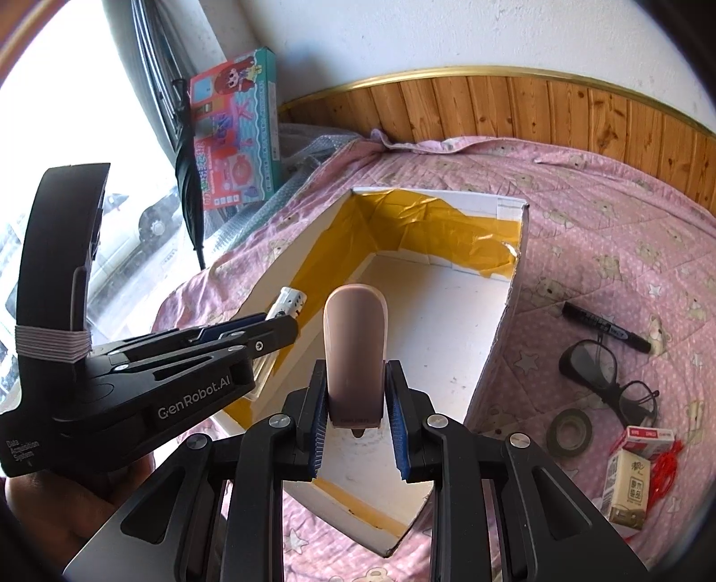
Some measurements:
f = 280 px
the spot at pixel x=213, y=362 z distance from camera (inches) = 3.3
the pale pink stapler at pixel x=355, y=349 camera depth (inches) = 3.8
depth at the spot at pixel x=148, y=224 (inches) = 121.4
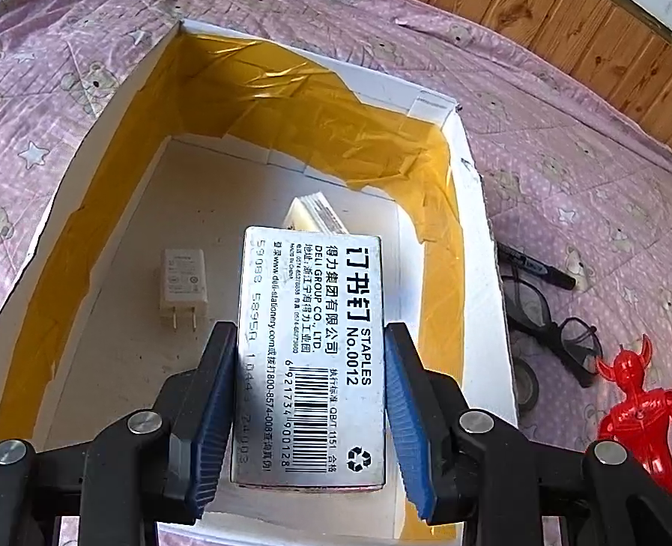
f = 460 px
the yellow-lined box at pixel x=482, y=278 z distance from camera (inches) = 9.4
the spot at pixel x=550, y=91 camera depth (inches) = 26.1
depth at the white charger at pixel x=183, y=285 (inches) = 11.1
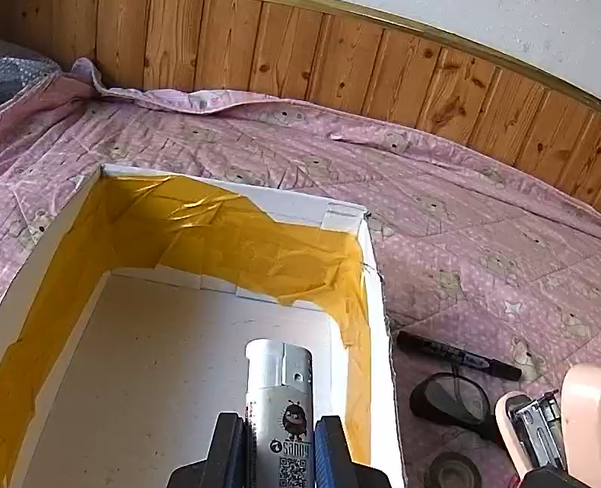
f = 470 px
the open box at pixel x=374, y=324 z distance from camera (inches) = 11.1
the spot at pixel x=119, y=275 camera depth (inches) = 16.5
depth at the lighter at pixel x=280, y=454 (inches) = 4.3
